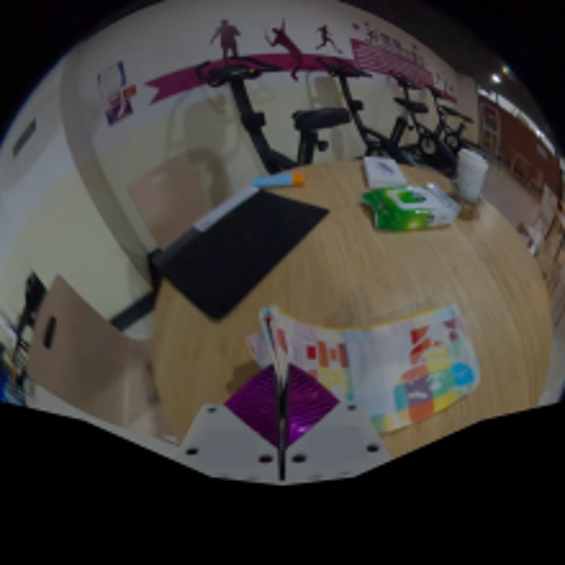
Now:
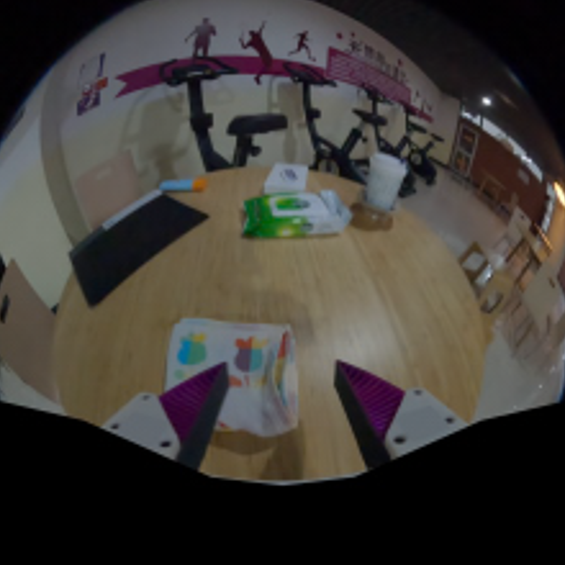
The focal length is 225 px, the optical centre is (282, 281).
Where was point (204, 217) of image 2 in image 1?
[324, 211]
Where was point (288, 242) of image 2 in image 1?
[417, 234]
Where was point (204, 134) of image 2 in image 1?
[258, 133]
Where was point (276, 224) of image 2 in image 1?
[405, 217]
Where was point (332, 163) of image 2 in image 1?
[383, 152]
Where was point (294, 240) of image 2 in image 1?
[420, 232]
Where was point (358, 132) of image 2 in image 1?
[403, 120]
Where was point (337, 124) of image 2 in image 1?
[376, 114]
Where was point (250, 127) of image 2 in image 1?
[317, 121]
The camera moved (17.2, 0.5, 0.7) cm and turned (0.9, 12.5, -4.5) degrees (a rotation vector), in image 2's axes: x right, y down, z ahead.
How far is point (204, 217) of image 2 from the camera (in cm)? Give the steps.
Same point in image 1: (324, 211)
Lens distortion: too large to triangulate
Depth ≈ 46.3 cm
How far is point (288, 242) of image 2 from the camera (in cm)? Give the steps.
Same point in image 1: (417, 234)
Lens distortion: too large to triangulate
Depth ≈ 42.2 cm
